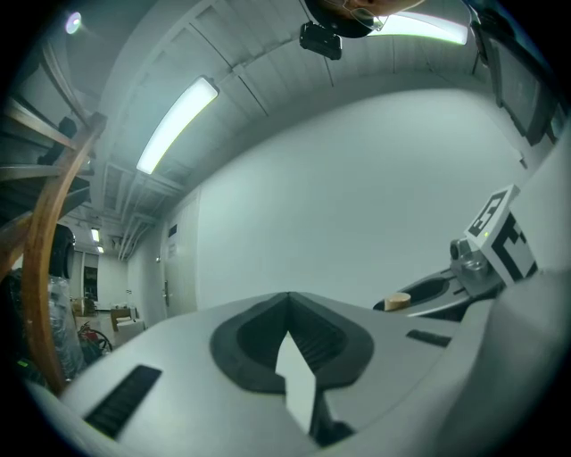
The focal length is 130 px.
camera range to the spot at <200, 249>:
93.3 cm.
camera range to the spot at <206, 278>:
84.7 cm.
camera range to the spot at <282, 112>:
89.6 cm.
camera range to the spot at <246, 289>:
69.3 cm.
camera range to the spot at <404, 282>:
40.8 cm.
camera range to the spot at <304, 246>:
61.2 cm.
